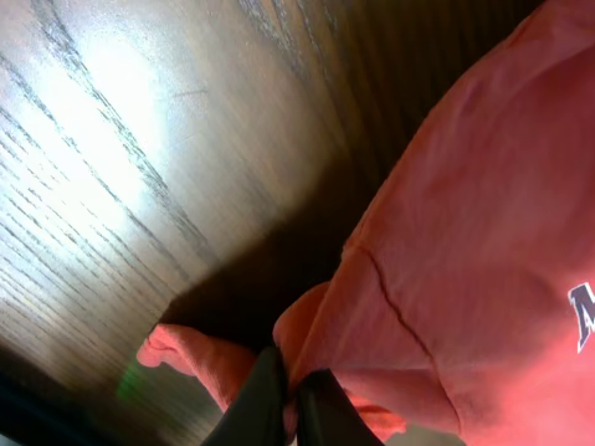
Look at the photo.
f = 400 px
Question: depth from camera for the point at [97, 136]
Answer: 0.145 m

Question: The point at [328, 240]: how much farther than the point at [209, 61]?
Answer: 0.044 m

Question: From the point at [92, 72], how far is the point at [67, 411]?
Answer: 0.196 m

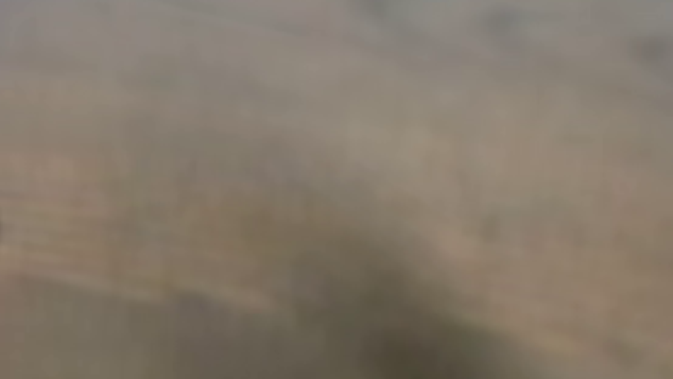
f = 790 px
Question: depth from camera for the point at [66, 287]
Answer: 0.412 m

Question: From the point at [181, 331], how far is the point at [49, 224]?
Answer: 0.094 m

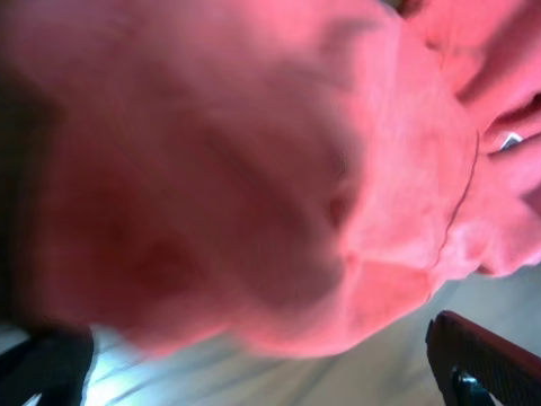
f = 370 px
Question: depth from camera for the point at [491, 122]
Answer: 0.207 m

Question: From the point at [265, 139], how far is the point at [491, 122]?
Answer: 0.160 m

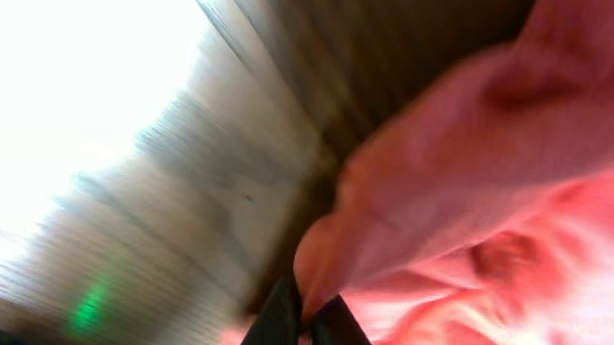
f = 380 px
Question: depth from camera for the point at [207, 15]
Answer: 0.101 m

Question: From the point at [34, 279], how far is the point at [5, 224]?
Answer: 0.036 m

